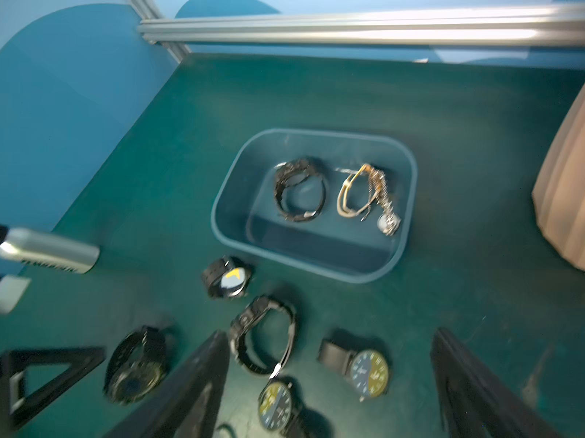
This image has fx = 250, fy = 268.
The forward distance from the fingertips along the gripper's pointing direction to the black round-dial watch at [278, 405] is 8.3 cm.
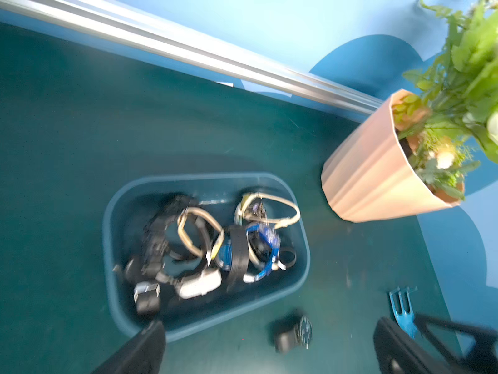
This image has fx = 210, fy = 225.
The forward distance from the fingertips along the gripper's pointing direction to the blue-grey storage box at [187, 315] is 10.3 cm.
